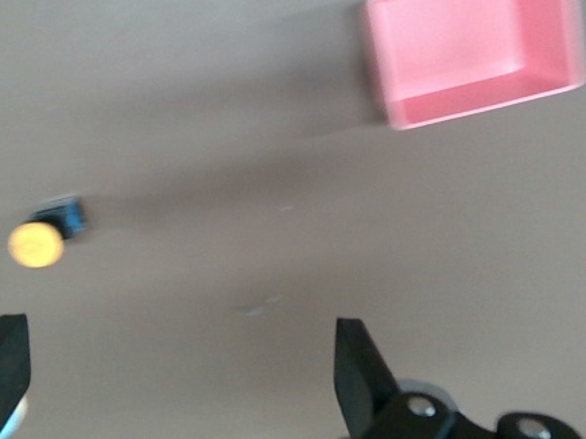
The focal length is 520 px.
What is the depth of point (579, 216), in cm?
48.9
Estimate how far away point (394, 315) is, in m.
0.51
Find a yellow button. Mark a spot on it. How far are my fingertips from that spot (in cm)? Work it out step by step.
Where the fingertips would meet: pixel (187, 331), depth ≈ 16.4 cm
Yellow button: pixel (34, 241), depth ≈ 42.0 cm
Ahead = object depth - fingertip depth = 42.0 - 16.4 = 25.6 cm
Right of the fingertips ≈ -14.0 cm
Down from the fingertips ≈ 2.1 cm
Straight-line distance = sqrt(ahead^2 + right^2 + down^2) = sqrt(25.6^2 + (-14.0)^2 + 2.1^2) = 29.3 cm
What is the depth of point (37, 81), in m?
0.47
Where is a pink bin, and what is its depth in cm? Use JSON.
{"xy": [482, 38], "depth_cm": 45.7}
